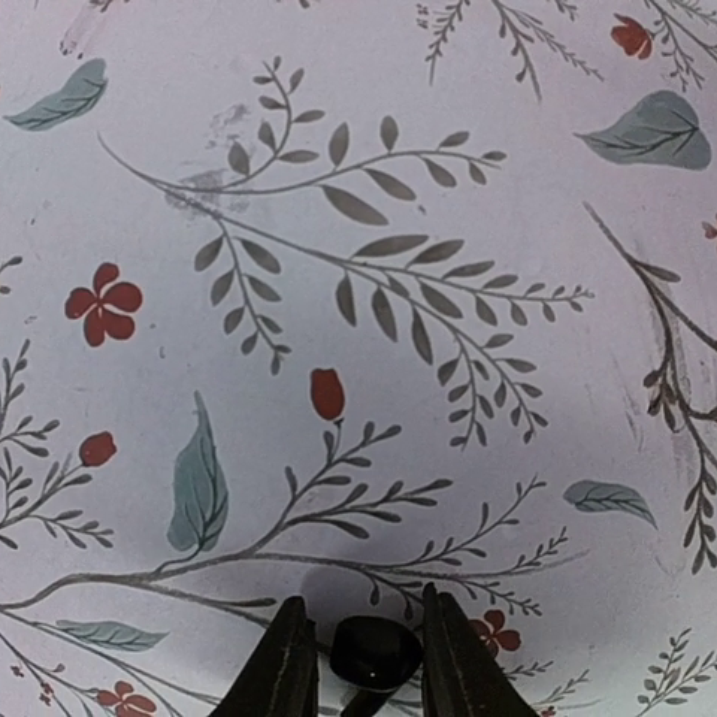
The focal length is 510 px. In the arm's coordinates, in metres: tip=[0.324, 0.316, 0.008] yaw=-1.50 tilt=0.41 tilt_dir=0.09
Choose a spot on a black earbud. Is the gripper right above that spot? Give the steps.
Black earbud: pixel (375, 653)
Spot straight below the gripper: (368, 613)
Offset right in the picture ~ 0.001 m
Offset up in the picture ~ 0.006 m (measured parallel to the ground, though from here the point appears below the landing spot)
Picture right, in the arm's axes = (cos(yaw), sin(yaw)) = (cos(-1.50), sin(-1.50)) = (0.071, -0.997)
Picture up, in the arm's axes = (-sin(yaw), cos(yaw)) = (0.997, 0.071)
Move = offset right * picture right + offset up * picture up = 0.001 * (0.071, -0.997) + 0.006 * (0.997, 0.071) = (0.006, -0.001) m
New position = tip + move = (0.324, 0.316) + (0.006, -0.001) = (0.330, 0.315) m
Distance to move = sqrt(0.006**2 + (-0.001)**2) = 0.006 m
Lined up (within 0.02 m)? 0.006 < 0.02, so yes
